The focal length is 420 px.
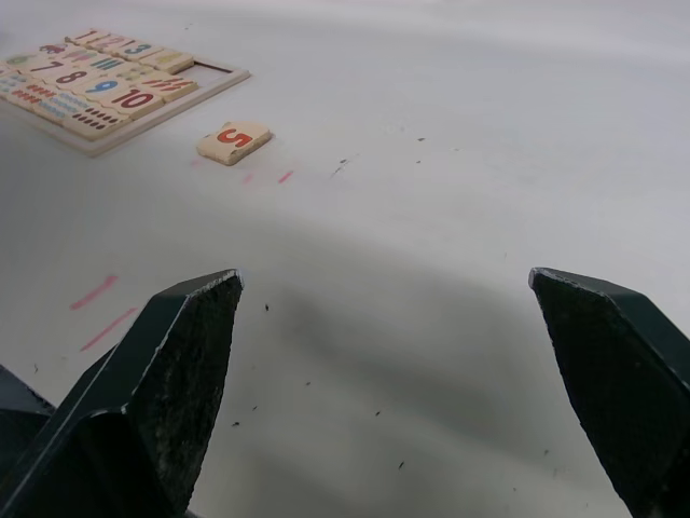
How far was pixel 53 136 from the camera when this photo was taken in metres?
0.248

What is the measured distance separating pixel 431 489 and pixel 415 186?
0.429 feet

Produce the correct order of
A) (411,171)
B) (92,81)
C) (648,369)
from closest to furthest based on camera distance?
(648,369)
(411,171)
(92,81)

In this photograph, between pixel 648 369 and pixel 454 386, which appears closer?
pixel 648 369

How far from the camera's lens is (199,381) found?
0.076 m

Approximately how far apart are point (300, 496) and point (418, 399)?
4.1 cm

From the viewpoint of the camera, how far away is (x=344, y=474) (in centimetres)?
10.8

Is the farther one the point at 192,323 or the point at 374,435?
the point at 374,435

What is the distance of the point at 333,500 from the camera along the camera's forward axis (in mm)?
104

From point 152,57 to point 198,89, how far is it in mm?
74

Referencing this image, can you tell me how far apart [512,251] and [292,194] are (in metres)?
0.100

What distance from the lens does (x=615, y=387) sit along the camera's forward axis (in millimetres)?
71

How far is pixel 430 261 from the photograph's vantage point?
0.161m

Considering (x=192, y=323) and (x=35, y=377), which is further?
(x=35, y=377)

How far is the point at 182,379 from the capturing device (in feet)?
0.228

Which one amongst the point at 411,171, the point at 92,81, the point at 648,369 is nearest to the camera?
the point at 648,369

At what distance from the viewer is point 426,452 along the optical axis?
0.111m

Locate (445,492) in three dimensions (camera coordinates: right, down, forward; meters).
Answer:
(0.025, 0.059, 0.103)

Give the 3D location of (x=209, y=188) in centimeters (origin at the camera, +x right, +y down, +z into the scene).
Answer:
(-6.6, -3.3, 20.4)

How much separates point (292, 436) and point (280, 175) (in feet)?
0.430

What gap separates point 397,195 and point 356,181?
0.022 meters

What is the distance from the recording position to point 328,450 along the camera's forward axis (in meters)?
0.113

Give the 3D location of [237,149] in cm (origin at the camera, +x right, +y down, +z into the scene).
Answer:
(-5.6, -5.6, 22.0)
